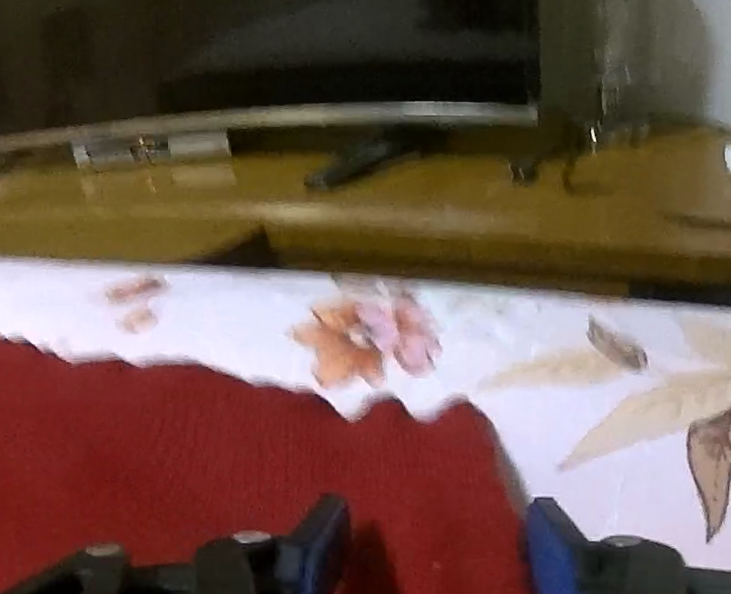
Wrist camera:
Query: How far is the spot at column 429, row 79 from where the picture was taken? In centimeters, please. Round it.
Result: ~71 cm.
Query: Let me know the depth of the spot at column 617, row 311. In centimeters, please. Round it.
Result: ~28 cm.
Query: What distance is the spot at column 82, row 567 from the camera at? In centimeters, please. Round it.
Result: ~8 cm.
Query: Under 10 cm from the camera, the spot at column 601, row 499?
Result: No.
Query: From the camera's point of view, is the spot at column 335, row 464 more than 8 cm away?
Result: Yes.
